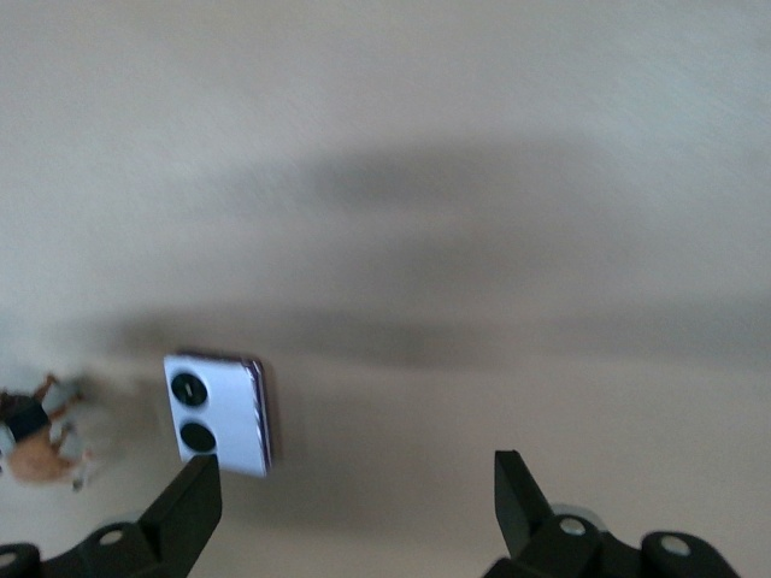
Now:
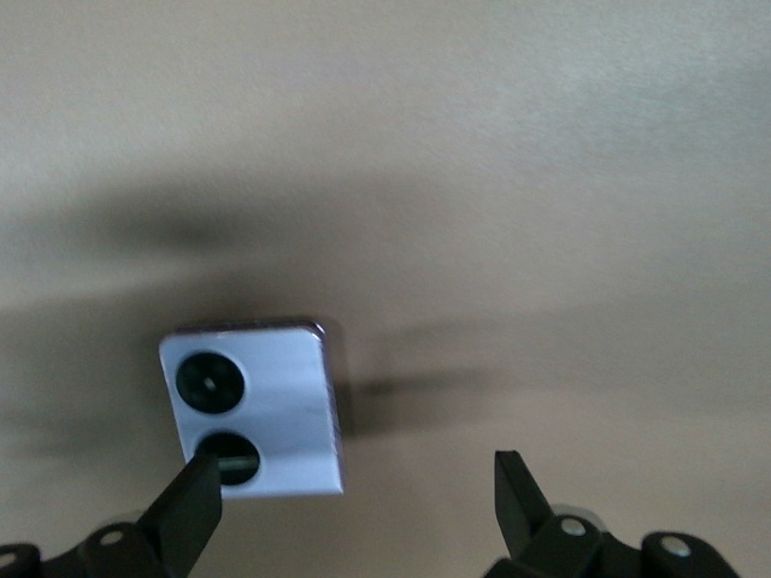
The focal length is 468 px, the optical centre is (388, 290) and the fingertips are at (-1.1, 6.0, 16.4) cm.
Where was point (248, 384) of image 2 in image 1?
[209, 397]
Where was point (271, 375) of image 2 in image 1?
[221, 390]
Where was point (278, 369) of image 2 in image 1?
[225, 387]
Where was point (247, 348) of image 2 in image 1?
[210, 374]
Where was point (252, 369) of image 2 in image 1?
[212, 387]
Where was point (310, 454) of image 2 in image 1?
[245, 446]
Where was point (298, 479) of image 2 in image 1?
[239, 462]
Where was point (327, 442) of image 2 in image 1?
[255, 440]
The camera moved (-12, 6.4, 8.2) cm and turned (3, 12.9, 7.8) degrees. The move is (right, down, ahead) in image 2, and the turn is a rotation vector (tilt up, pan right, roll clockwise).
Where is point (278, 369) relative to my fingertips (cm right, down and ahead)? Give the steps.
Same point in image 1: (225, 387)
Lens distortion: small
Corrected for the turn = (225, 387) rotated by (-3, -12.9, -7.8) degrees = (110, 457)
Parallax in x = 110 - 278 = -168 px
Pixels from centre = 110 - 388 = -278 px
Depth = (focal length * move right - pixels from centre * move ahead) / parallax = (468 * (-12) - (-278) * 8.2) / (-168) = (-5616 - (-2279.6)) / (-168) = -3336.4 / (-168) = 19.9 cm
Right of the camera = (x - centre x) * depth / focal length = (278 - 388) * 19.9 / 468 = -4.7 cm
Down from the camera = (y - centre y) * depth / focal length = (369 - 290) * 19.9 / 468 = 3.4 cm
From the fingertips = (right, down, depth) - fingertips = (-4.7, 3.4, 19.9) - (-1.1, 6.0, 16.4) = (-3.6, -2.6, 3.5) cm
Between the fingers? no
